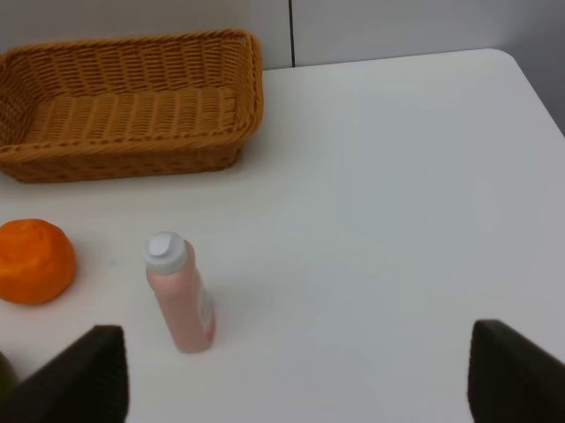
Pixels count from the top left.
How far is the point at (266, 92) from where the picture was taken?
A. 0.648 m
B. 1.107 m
A

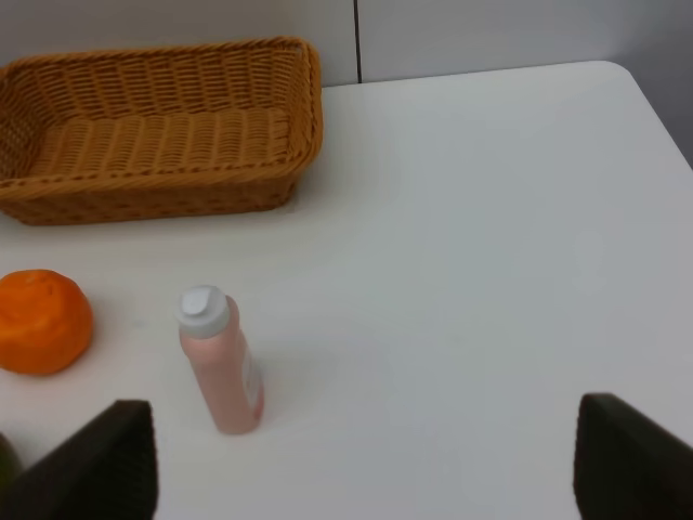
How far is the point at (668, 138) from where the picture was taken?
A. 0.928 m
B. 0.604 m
B

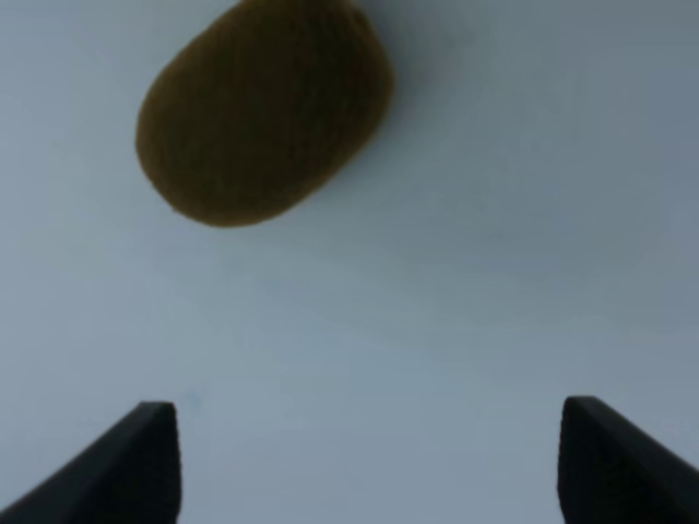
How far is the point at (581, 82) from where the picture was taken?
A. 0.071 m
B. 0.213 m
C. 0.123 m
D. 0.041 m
B

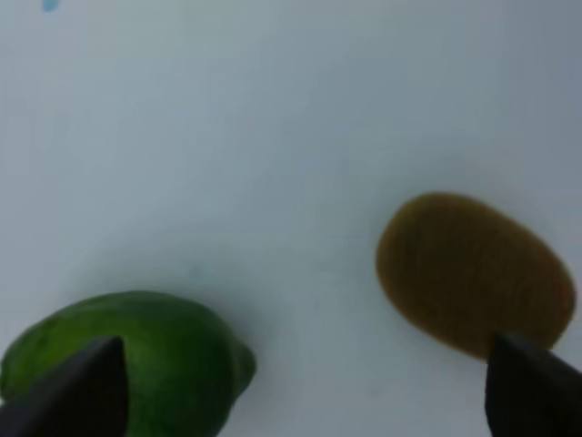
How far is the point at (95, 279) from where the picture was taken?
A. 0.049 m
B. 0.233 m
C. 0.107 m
B

